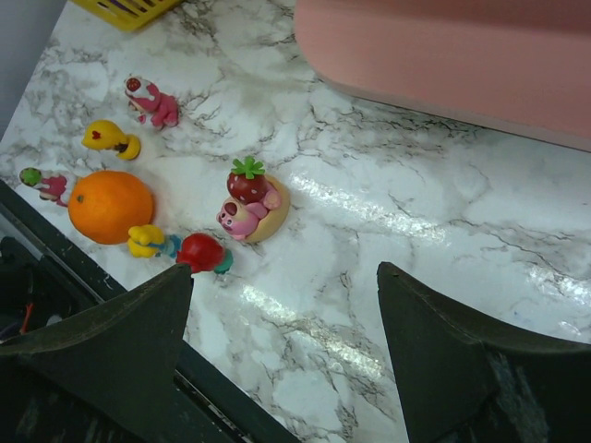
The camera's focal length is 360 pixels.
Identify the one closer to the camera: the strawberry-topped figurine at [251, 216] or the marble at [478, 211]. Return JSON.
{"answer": "marble"}
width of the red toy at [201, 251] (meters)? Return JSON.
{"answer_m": 0.030}
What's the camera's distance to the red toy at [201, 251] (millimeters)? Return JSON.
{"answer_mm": 293}
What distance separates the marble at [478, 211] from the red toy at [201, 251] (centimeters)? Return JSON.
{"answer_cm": 20.9}
